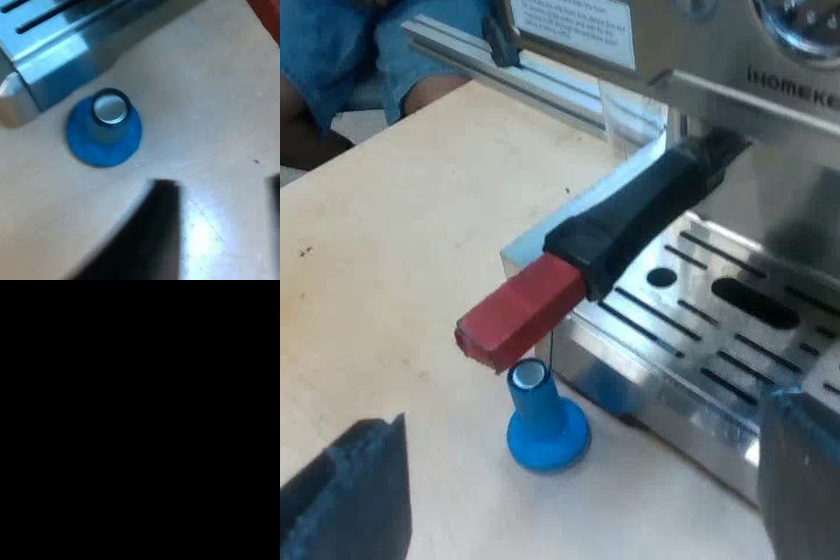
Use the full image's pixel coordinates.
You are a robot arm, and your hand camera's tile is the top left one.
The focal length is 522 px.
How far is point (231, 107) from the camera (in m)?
0.395
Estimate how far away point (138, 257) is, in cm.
8.4
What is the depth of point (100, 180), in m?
0.356
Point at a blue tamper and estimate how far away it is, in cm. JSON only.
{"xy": [104, 129], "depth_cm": 30.1}
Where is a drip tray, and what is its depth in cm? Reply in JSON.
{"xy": [61, 10], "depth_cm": 32.3}
